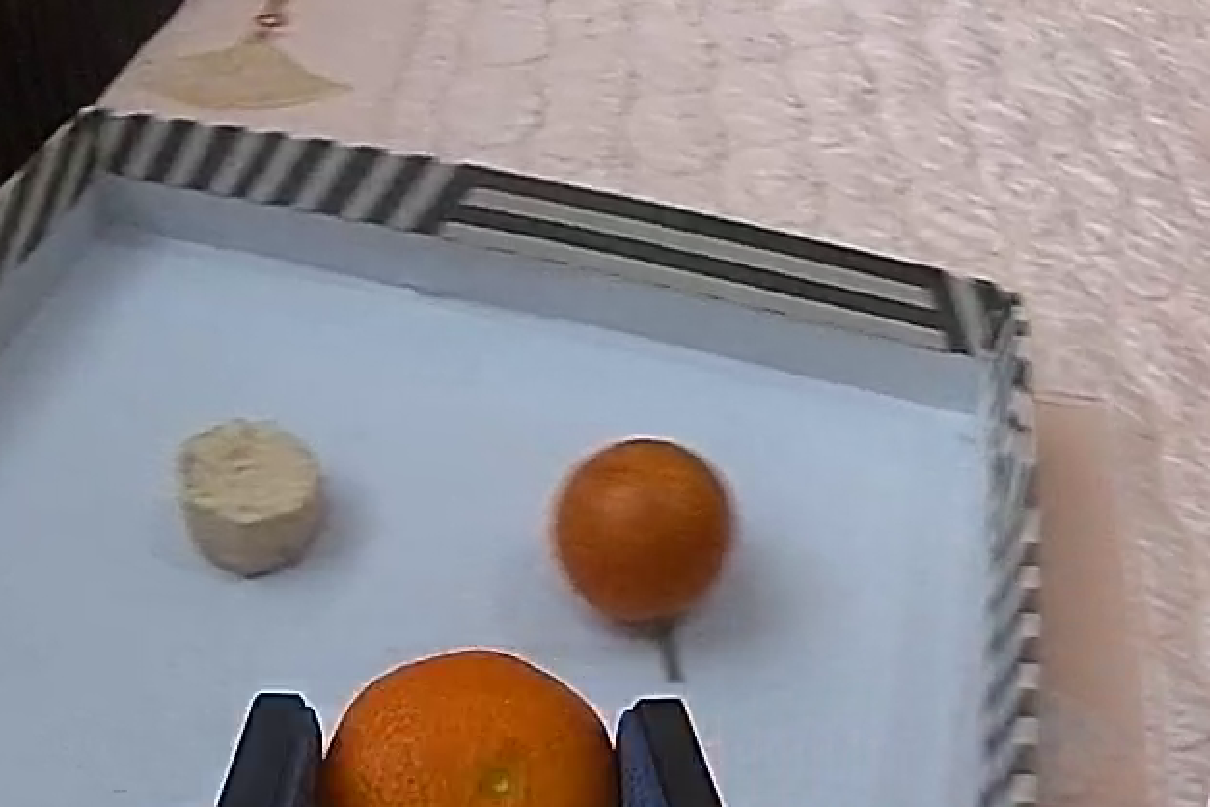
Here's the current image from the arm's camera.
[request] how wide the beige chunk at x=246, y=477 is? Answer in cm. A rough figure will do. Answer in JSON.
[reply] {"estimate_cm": 3}
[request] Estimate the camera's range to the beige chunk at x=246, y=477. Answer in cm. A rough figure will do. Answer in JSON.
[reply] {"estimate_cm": 22}
